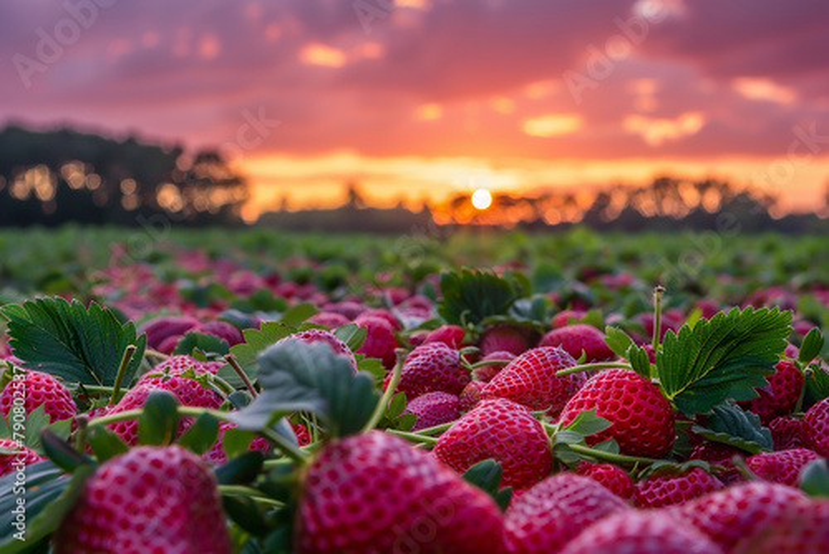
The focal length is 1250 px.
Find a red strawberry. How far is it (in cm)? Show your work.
Position in the image: (171, 385)
Edge pixels: (110, 425), (209, 388)
Size in the image = √((209 − 110)² + (425 − 388)²) = 106 px
Physical size ≈ 3.4 cm
Depth = focal length × physical size ÷ size in the image = 1250 × 3.4 ÷ 106 = 40.1 cm
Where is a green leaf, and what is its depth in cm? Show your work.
Position in the image: (309, 388)
Edge pixels: (259, 383), (378, 395)
Size in the image = √((378 − 259)² + (395 − 383)²) = 120 px
Physical size ≈ 2.9 cm
Depth = focal length × physical size ÷ size in the image = 1250 × 2.9 ÷ 120 = 30.2 cm
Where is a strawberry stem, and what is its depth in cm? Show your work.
Position in the image: (388, 392)
Edge pixels: (367, 432), (405, 350)
Size in the image = √((405 − 367)² + (432 − 350)²) = 90 px
Physical size ≈ 2.2 cm
Depth = focal length × physical size ÷ size in the image = 1250 × 2.2 ÷ 90 = 30.6 cm
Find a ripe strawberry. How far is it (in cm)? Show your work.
Position in the image: (498, 443)
Edge pixels: (443, 433), (551, 453)
Size in the image = √((551 − 443)² + (453 − 433)²) = 110 px
Physical size ≈ 3.3 cm
Depth = focal length × physical size ÷ size in the image = 1250 × 3.3 ÷ 110 = 37.5 cm
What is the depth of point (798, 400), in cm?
45.8
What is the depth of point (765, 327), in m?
0.408
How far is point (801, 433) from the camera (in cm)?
42.6
